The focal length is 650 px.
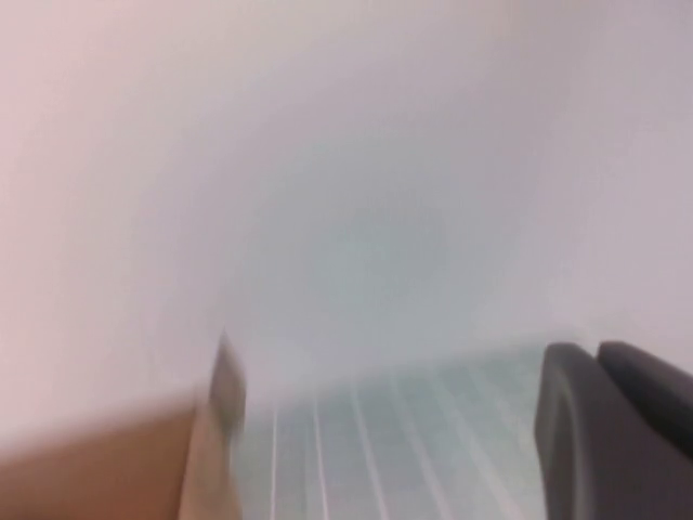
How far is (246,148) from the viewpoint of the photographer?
474mm

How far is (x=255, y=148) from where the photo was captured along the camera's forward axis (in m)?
0.475

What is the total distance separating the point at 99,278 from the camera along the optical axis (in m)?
0.503

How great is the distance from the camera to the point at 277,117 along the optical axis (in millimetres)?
467

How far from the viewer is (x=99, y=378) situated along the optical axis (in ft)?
1.756

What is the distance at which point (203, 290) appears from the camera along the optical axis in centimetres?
51.6

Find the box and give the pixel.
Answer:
(109, 467)
